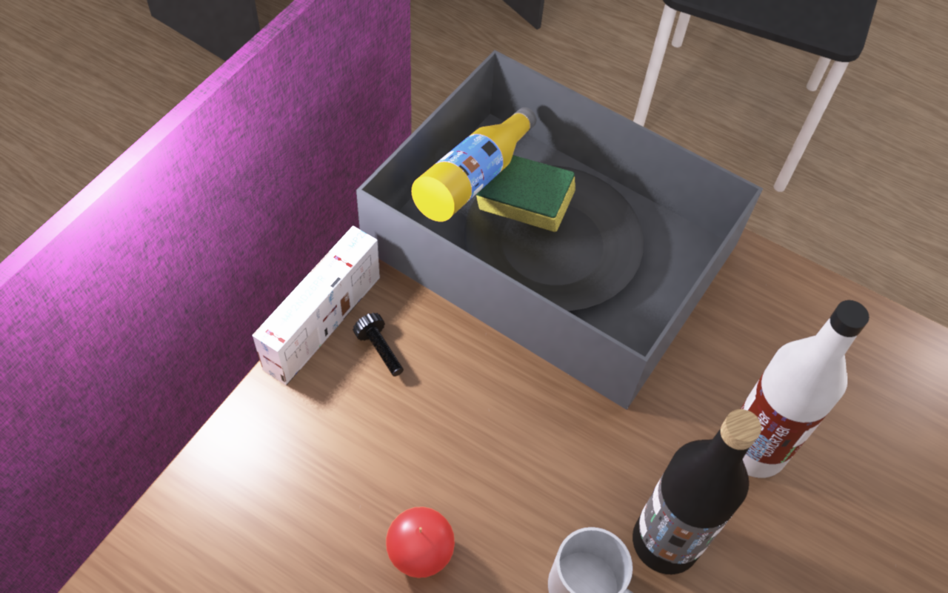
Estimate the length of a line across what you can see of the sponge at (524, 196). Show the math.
Actual span ≈ 8.1 cm
Edge pixels: (517, 220), (535, 160)
Apparent span = √((535 - 517)² + (220 - 160)²) = 63 px
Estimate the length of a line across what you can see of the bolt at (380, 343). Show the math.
Actual span ≈ 8.3 cm
Edge pixels: (362, 317), (400, 373)
Apparent span = √((400 - 362)² + (373 - 317)²) = 68 px
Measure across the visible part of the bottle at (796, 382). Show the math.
Actual span ≈ 7.4 cm
Edge pixels: (771, 361), (830, 410)
Apparent span = √((830 - 771)² + (410 - 361)²) = 77 px
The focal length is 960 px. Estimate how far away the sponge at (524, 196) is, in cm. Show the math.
Distance = focal length × actual span / apparent span = 960 × 8.1 / 63 = 123.4 cm
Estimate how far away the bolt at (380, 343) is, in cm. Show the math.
Distance = focal length × actual span / apparent span = 960 × 8.3 / 68 = 117.2 cm
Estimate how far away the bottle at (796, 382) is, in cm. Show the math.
Distance = focal length × actual span / apparent span = 960 × 7.4 / 77 = 92.3 cm
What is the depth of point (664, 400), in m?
1.16
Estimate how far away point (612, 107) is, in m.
2.52
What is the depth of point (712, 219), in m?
1.28
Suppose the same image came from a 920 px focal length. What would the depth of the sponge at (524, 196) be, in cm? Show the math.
Distance = focal length × actual span / apparent span = 920 × 8.1 / 63 = 118.3 cm
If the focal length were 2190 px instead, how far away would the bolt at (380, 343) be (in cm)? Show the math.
Distance = focal length × actual span / apparent span = 2190 × 8.3 / 68 = 267.3 cm
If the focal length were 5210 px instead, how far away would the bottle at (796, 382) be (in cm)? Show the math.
Distance = focal length × actual span / apparent span = 5210 × 7.4 / 77 = 500.7 cm
